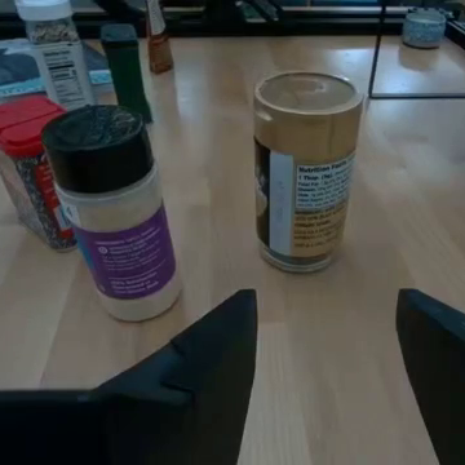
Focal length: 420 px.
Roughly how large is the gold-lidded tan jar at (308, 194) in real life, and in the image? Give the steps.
Physical size: about 12.1 cm
Edges: (308, 72), (308, 271)
Apparent size = 271 - 72 = 199 px
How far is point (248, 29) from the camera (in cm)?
65.1
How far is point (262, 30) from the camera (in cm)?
65.4
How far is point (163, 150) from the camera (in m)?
0.39
